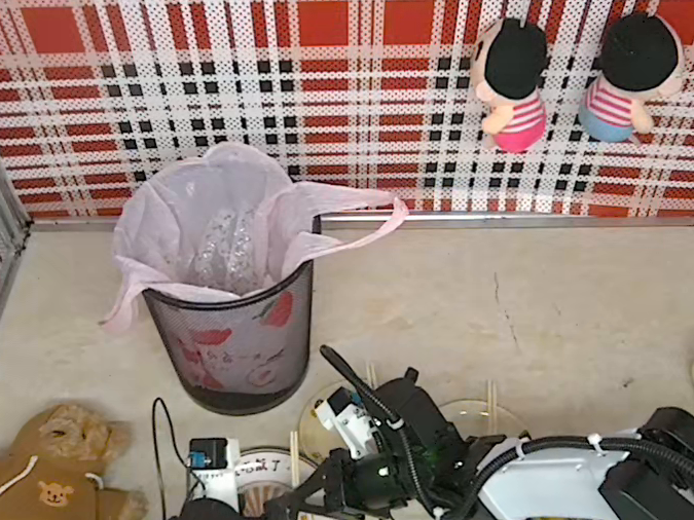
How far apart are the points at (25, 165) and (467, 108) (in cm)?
69.4
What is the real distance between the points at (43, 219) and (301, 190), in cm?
61.5
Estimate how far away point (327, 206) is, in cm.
87.8
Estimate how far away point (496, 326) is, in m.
1.118
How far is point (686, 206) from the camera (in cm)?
126.4
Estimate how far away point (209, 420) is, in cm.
100.5
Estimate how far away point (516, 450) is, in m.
0.651
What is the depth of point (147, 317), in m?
0.900
